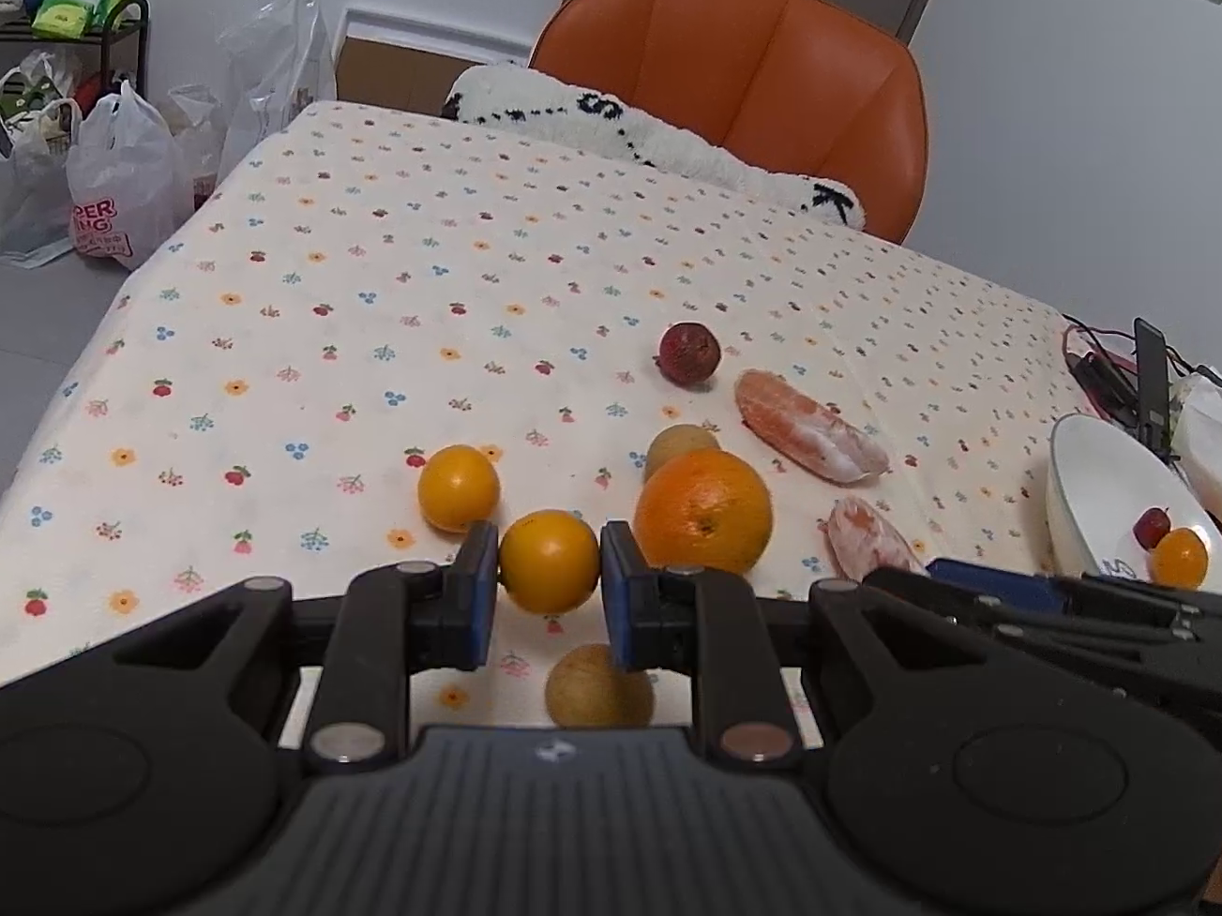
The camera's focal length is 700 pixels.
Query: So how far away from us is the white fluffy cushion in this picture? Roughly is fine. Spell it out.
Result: seventy-two centimetres
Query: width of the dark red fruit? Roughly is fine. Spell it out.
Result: three centimetres
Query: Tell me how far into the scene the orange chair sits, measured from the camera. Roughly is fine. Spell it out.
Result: seventy-seven centimetres
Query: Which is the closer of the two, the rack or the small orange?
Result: the small orange
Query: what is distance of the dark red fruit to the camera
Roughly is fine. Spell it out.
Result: twenty-eight centimetres
